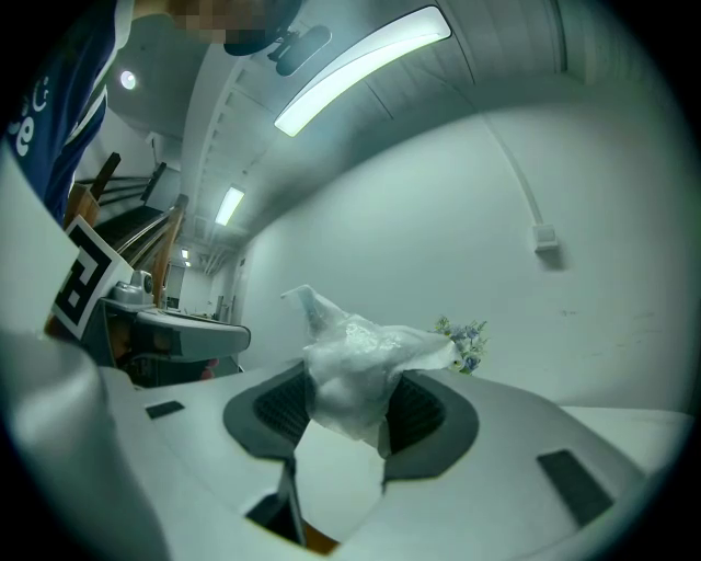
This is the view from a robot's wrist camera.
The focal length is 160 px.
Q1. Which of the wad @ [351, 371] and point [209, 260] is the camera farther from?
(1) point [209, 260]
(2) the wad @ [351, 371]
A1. 1

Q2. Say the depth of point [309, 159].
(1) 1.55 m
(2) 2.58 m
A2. 1

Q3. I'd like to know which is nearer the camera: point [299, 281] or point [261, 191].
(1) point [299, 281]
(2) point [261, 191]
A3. 1

